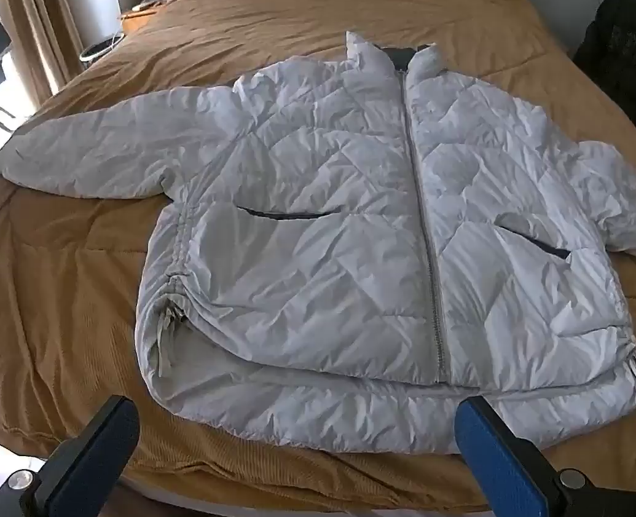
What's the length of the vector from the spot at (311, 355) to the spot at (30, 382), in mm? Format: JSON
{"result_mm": 288}
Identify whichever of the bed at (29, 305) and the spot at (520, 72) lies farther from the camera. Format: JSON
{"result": "spot at (520, 72)"}
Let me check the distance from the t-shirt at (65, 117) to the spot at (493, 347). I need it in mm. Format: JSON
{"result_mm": null}
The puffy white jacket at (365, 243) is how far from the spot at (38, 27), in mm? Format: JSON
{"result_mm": 2198}
